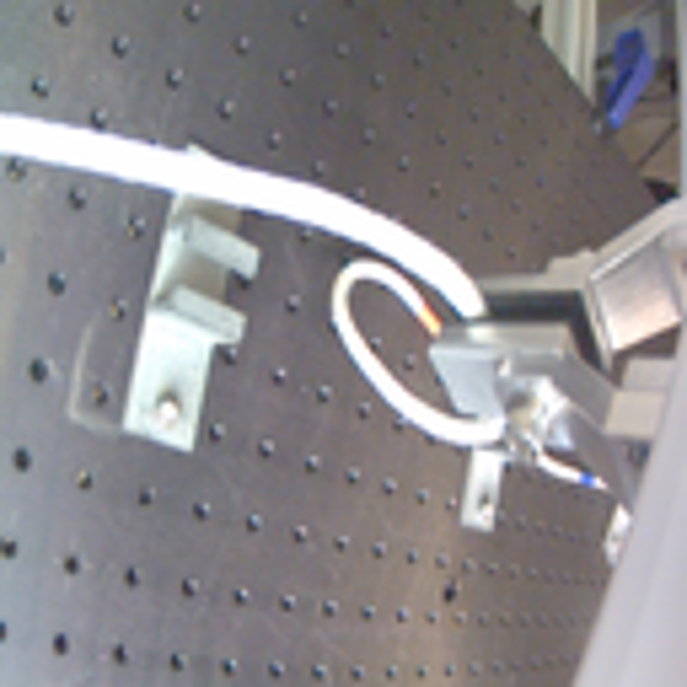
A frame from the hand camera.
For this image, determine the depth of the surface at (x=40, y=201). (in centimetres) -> 18.2 cm
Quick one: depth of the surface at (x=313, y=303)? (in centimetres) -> 25.4 cm
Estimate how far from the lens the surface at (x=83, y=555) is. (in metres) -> 0.190 m
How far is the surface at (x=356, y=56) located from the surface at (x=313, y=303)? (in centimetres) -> 9.8 cm
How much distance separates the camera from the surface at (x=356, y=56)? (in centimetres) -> 26.9 cm
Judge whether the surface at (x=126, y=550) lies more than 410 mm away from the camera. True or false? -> false
